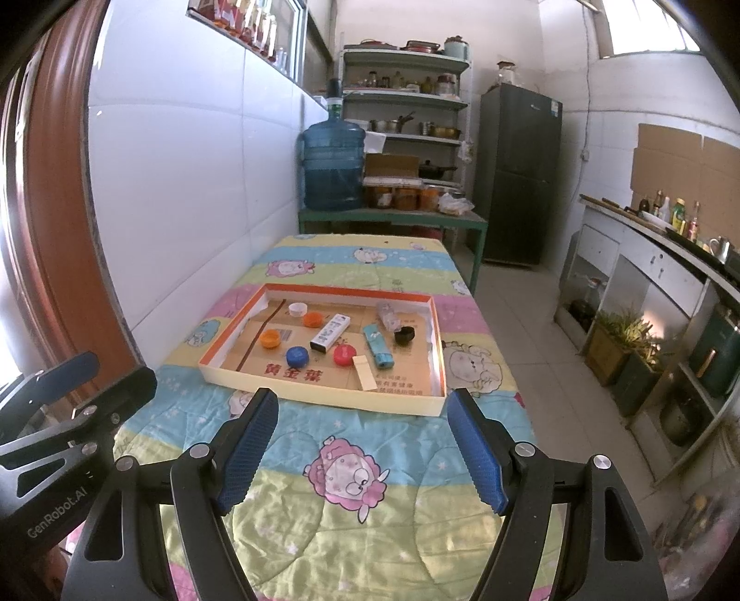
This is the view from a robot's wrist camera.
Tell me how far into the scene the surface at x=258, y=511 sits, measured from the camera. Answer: 200 mm
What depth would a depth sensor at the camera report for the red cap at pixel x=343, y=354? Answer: 369 mm
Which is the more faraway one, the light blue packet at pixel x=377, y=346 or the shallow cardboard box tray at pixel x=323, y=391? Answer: the light blue packet
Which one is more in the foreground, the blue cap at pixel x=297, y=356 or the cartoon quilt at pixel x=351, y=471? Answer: the cartoon quilt
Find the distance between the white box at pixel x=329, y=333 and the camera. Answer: 403 mm
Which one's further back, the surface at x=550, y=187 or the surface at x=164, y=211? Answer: the surface at x=550, y=187
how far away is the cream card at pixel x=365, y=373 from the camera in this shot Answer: 335 mm
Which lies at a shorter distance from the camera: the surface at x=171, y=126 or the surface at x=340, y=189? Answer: the surface at x=171, y=126
